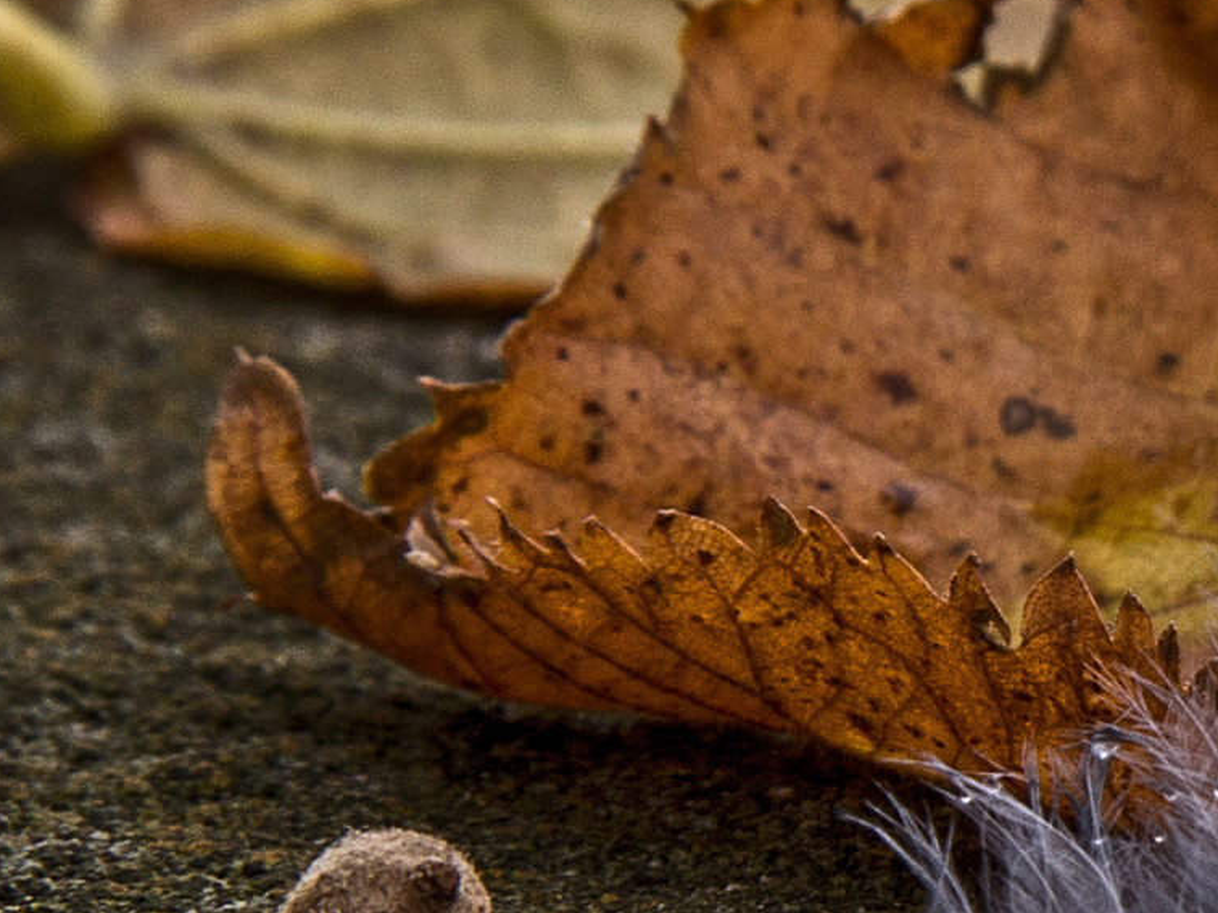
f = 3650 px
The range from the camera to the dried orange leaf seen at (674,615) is 0.124 m.
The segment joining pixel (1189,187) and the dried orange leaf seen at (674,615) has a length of 0.029 m.
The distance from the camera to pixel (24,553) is 0.152 m.
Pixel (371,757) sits 0.134 m from the camera.
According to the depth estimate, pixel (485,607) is 0.127 m from the camera.
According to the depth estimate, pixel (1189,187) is 0.139 m from the camera.
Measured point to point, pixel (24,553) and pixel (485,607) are 0.033 m apart.
